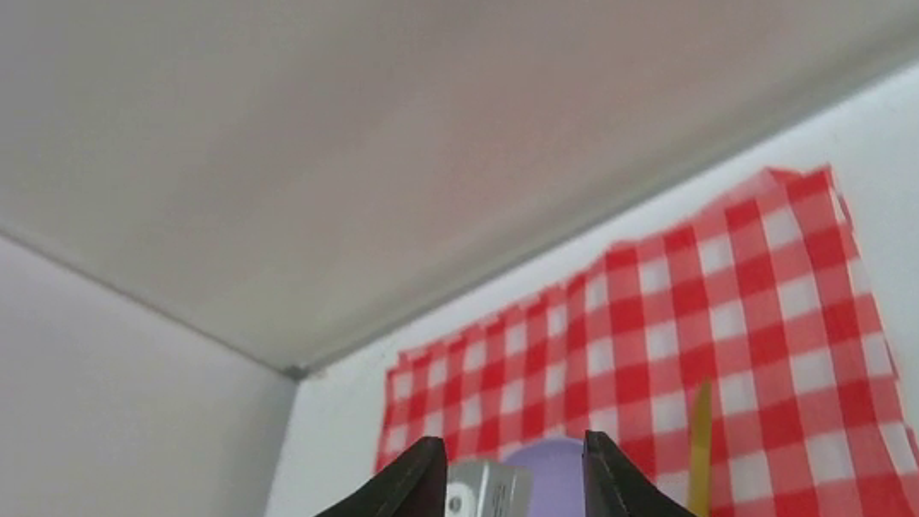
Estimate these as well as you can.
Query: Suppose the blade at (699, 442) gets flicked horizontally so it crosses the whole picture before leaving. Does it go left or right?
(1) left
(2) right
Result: (1) left
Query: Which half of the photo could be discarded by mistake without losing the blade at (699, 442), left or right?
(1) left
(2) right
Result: (1) left
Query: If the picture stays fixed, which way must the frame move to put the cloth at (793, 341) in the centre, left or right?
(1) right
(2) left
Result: (1) right
